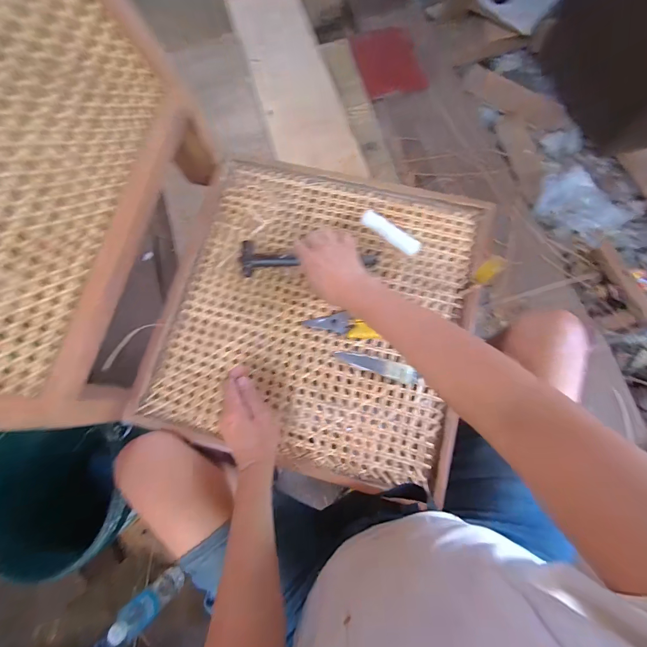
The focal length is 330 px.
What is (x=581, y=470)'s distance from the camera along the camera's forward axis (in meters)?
0.228

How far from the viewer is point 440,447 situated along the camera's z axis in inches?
18.29

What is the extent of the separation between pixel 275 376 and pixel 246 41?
5.600 ft

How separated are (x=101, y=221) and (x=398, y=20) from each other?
5.397ft

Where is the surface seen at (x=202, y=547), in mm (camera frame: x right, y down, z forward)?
(-151, 281, 411)

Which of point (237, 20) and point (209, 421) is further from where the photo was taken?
point (237, 20)

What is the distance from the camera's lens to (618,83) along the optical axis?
47.06 inches

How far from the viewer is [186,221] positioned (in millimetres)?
1125

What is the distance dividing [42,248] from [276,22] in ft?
5.866

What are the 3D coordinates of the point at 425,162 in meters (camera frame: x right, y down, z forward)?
(0.346, -0.548, 1.115)

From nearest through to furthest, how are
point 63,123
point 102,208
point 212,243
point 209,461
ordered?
point 63,123 → point 102,208 → point 209,461 → point 212,243

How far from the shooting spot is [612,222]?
1143 mm

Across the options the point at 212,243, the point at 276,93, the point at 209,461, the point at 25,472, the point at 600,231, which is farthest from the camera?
the point at 276,93

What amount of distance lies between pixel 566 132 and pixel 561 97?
203mm

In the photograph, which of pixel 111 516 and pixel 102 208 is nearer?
pixel 102 208

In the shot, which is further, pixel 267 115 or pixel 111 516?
pixel 267 115

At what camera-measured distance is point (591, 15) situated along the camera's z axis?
120.7 cm

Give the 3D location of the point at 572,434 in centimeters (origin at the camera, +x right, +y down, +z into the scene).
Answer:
(17.9, 8.0, 23.6)

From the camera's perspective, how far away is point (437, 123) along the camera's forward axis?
1.134 meters

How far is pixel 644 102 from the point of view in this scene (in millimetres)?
1162

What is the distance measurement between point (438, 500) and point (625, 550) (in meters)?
0.266

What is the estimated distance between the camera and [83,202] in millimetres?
368

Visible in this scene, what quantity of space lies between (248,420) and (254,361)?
0.343 ft
